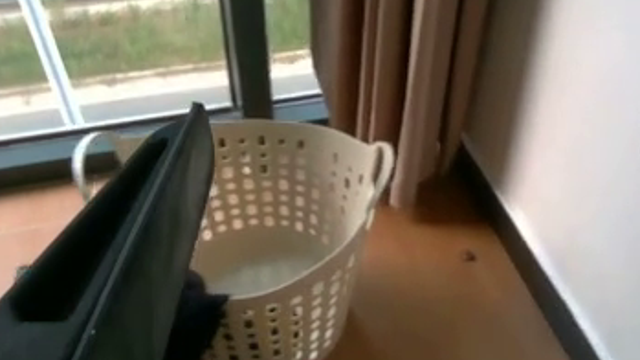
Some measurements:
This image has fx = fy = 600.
Q: Guess how far the surface at x=417, y=351 is from the lens. Answer in a sentence.
A: The surface at x=417, y=351 sits 109.5 centimeters from the camera.
Q: In this picture, how far from the camera is the surface at x=518, y=338? Answer in a sentence.
A: The surface at x=518, y=338 lies at roughly 109.1 centimeters from the camera.
Q: Please give distance of the surface at x=571, y=357 from the surface at x=417, y=351. Answer in a sentence.
A: The distance separating the surface at x=571, y=357 and the surface at x=417, y=351 is roughly 28.4 centimeters.
Q: Report the depth value at the surface at x=395, y=15. Answer in a sentence.
A: The estimated depth of the surface at x=395, y=15 from the camera is 115.4 centimeters.
Q: camera to the surface at x=259, y=225 distance pls
Answer in a sentence.
A: The camera is separated from the surface at x=259, y=225 by 119.6 centimeters.
